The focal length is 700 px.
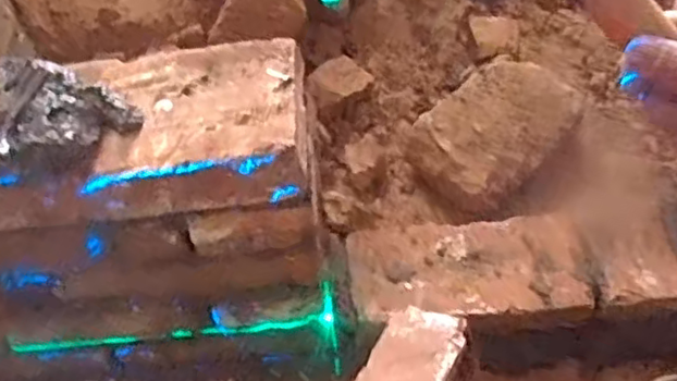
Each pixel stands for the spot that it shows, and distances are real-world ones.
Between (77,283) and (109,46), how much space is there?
0.485 m

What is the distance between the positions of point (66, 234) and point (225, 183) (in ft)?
0.431

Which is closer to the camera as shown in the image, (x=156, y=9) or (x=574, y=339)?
(x=574, y=339)

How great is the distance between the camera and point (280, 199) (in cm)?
48.9

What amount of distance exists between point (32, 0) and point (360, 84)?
0.453m

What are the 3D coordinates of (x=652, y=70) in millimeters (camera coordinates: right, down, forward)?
(178, -68, 397)

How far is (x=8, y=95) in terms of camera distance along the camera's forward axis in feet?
1.586

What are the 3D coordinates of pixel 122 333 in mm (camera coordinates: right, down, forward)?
(-203, 135, 660)

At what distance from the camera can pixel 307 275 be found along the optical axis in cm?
59.3

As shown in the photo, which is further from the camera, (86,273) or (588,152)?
(588,152)

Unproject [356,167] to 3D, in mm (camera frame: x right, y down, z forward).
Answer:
(22, -29, 862)

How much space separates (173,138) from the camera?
1.537ft

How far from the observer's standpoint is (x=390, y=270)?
28.24 inches

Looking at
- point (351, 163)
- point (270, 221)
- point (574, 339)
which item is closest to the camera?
point (270, 221)

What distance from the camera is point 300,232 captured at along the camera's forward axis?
53.1cm

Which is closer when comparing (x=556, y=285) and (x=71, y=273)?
(x=71, y=273)

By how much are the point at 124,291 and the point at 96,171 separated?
16.6 cm

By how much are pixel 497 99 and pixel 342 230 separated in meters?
0.261

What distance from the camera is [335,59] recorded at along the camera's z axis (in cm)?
94.2

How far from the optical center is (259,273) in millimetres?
579

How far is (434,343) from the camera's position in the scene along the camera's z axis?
481mm

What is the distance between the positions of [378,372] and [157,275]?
213 mm

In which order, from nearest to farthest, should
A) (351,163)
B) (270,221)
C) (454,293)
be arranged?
(270,221) → (454,293) → (351,163)
